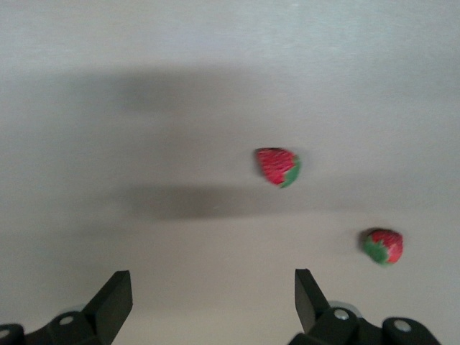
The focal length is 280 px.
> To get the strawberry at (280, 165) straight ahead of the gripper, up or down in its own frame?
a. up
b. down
a.
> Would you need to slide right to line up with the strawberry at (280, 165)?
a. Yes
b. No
a.
